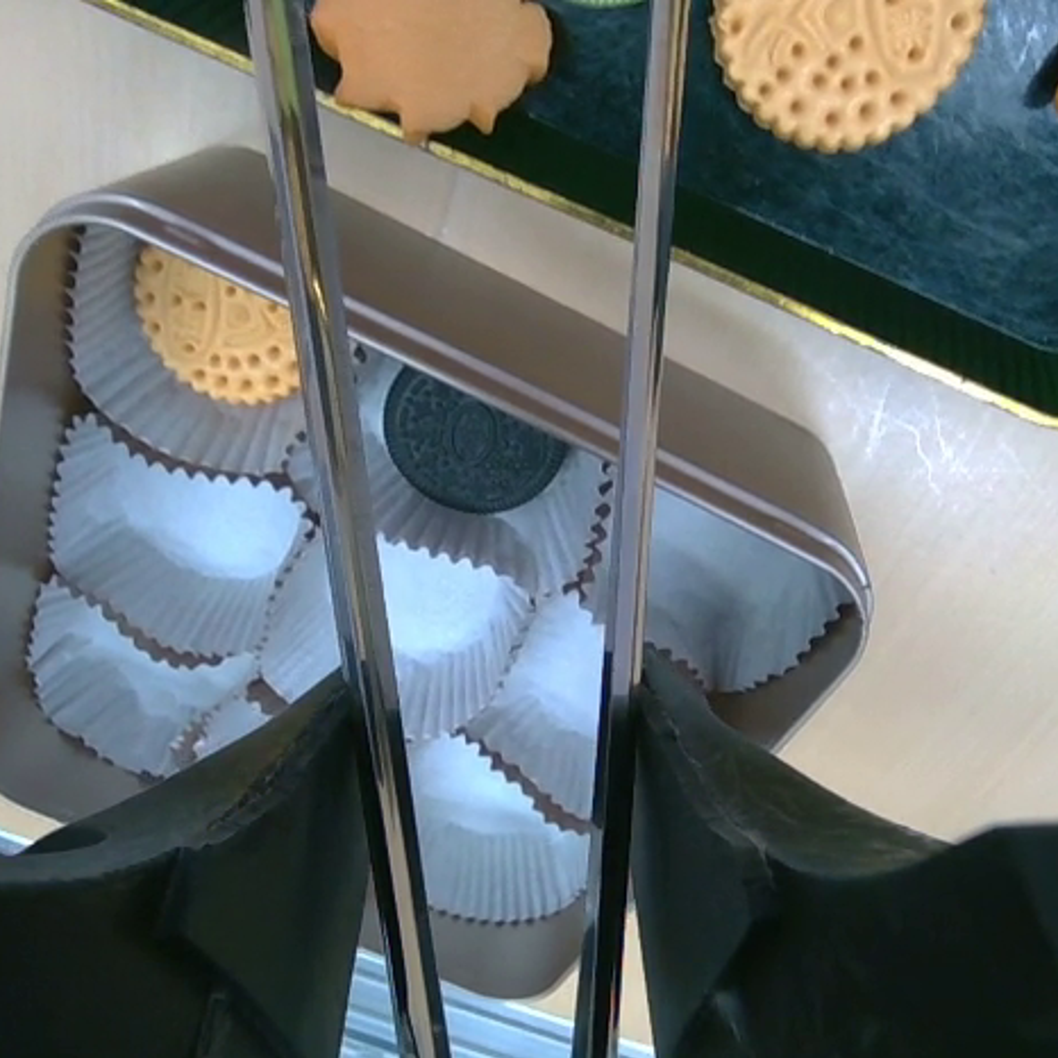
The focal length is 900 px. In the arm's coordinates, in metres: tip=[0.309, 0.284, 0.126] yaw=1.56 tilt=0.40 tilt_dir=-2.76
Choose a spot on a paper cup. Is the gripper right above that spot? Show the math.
Paper cup: at (103, 691)
Going straight down, the gripper lands at: (564, 471)
Error right in the image ≈ -0.145 m
Error up in the image ≈ -0.082 m
Image right, in the arm's axes = (cos(yaw), sin(yaw)) = (cos(1.56), sin(1.56)) = (0.011, 1.000)
Image up, in the arm's axes = (-sin(yaw), cos(yaw)) = (-1.000, 0.011)
Move = error right × image right + error up × image up = -0.145 × (0.011, 1.000) + (-0.082) × (-1.000, 0.011) = (0.080, -0.146) m
New position = tip + move = (0.309, 0.284) + (0.080, -0.146) = (0.389, 0.138) m
Length of the move = √(0.080² + (-0.146)²) = 0.166 m
Lined up (within 0.02 m)? 0.166 ≥ 0.02, so no
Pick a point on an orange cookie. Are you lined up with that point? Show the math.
Orange cookie: at (430, 62)
Going straight down, the gripper lands at: (564, 471)
Error right in the image ≈ -0.022 m
Error up in the image ≈ 0.088 m
Image right, in the arm's axes = (cos(yaw), sin(yaw)) = (cos(1.56), sin(1.56)) = (0.011, 1.000)
Image up, in the arm's axes = (-sin(yaw), cos(yaw)) = (-1.000, 0.011)
Move = error right × image right + error up × image up = -0.022 × (0.011, 1.000) + 0.088 × (-1.000, 0.011) = (-0.088, -0.021) m
New position = tip + move = (0.309, 0.284) + (-0.088, -0.021) = (0.221, 0.263) m
Length of the move = √((-0.088)² + (-0.021)²) = 0.090 m
Lined up (within 0.02 m)? 0.090 ≥ 0.02, so no
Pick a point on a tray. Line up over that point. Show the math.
Tray: at (904, 255)
Going straight down, the gripper lands at: (564, 471)
Error right in the image ≈ 0.071 m
Error up in the image ≈ 0.050 m
Image right, in the arm's axes = (cos(yaw), sin(yaw)) = (cos(1.56), sin(1.56)) = (0.011, 1.000)
Image up, in the arm's axes = (-sin(yaw), cos(yaw)) = (-1.000, 0.011)
Move = error right × image right + error up × image up = 0.071 × (0.011, 1.000) + 0.050 × (-1.000, 0.011) = (-0.049, 0.072) m
New position = tip + move = (0.309, 0.284) + (-0.049, 0.072) = (0.260, 0.356) m
Length of the move = √((-0.049)² + 0.072²) = 0.087 m
Already lined up (within 0.02 m)? 0.087 ≥ 0.02, so no
